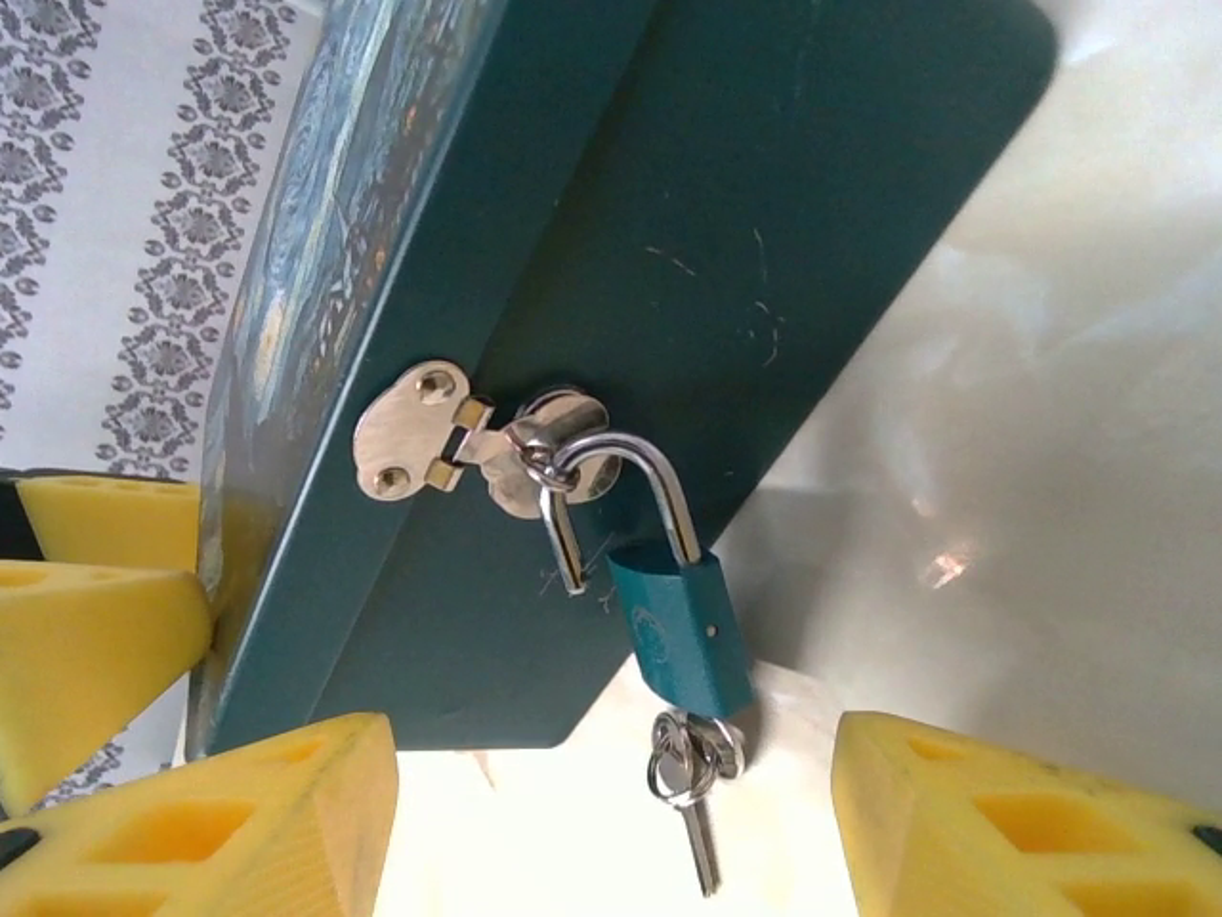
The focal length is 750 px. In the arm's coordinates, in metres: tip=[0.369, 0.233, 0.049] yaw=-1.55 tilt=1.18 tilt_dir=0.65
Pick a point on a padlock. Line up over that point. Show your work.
Padlock: at (673, 616)
Where the gripper would land: (820, 752)
Error right in the picture ~ -0.007 m
Error up in the picture ~ 0.019 m
Picture right, in the arm's axes = (cos(yaw), sin(yaw)) = (cos(-1.55), sin(-1.55)) = (0.021, -1.000)
Picture up, in the arm's axes = (-sin(yaw), cos(yaw)) = (1.000, 0.021)
Move = error right * picture right + error up * picture up = -0.007 * (0.021, -1.000) + 0.019 * (1.000, 0.021) = (0.019, 0.007) m
Target = tip + move = (0.369, 0.233) + (0.019, 0.007) = (0.388, 0.240) m
Distance to move = sqrt(0.019**2 + 0.007**2) = 0.02025 m
Lined up already (within 0.02 m)? 0.02025 >= 0.02, so no
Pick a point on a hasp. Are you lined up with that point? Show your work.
Hasp: at (443, 444)
Where the gripper would land: (820, 752)
Error right in the picture ~ -0.006 m
Error up in the picture ~ 0.038 m
Picture right, in the arm's axes = (cos(yaw), sin(yaw)) = (cos(-1.55), sin(-1.55)) = (0.021, -1.000)
Picture up, in the arm's axes = (-sin(yaw), cos(yaw)) = (1.000, 0.021)
Move = error right * picture right + error up * picture up = -0.006 * (0.021, -1.000) + 0.038 * (1.000, 0.021) = (0.038, 0.007) m
Target = tip + move = (0.369, 0.233) + (0.038, 0.007) = (0.407, 0.240) m
Distance to move = sqrt(0.038**2 + 0.007**2) = 0.039 m
Lined up (within 0.02 m)? 0.039 >= 0.02, so no
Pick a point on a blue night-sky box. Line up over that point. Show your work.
Blue night-sky box: at (631, 230)
Where the gripper would land: (820, 752)
Error right in the picture ~ 0.021 m (measured in the arm's xy plane; from this camera angle, the point appears left of the landing spot)
Error up in the picture ~ 0.060 m
Picture right, in the arm's axes = (cos(yaw), sin(yaw)) = (cos(-1.55), sin(-1.55)) = (0.021, -1.000)
Picture up, in the arm's axes = (-sin(yaw), cos(yaw)) = (1.000, 0.021)
Move = error right * picture right + error up * picture up = 0.021 * (0.021, -1.000) + 0.060 * (1.000, 0.021) = (0.060, -0.020) m
Target = tip + move = (0.369, 0.233) + (0.060, -0.020) = (0.429, 0.213) m
Distance to move = sqrt(0.060**2 + (-0.020)**2) = 0.063 m
Lined up already (within 0.02 m)? 0.063 >= 0.02, so no
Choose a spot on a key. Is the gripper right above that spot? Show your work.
Key: at (692, 780)
Where the gripper would land: (820, 752)
Error right in the picture ~ -0.022 m
Error up in the picture ~ -0.004 m
Picture right, in the arm's axes = (cos(yaw), sin(yaw)) = (cos(-1.55), sin(-1.55)) = (0.021, -1.000)
Picture up, in the arm's axes = (-sin(yaw), cos(yaw)) = (1.000, 0.021)
Move = error right * picture right + error up * picture up = -0.022 * (0.021, -1.000) + (-0.004) * (1.000, 0.021) = (-0.004, 0.022) m
Target = tip + move = (0.369, 0.233) + (-0.004, 0.022) = (0.365, 0.255) m
Distance to move = sqrt((-0.004)**2 + 0.022**2) = 0.022 m
Lined up (within 0.02 m)? 0.022 >= 0.02, so no
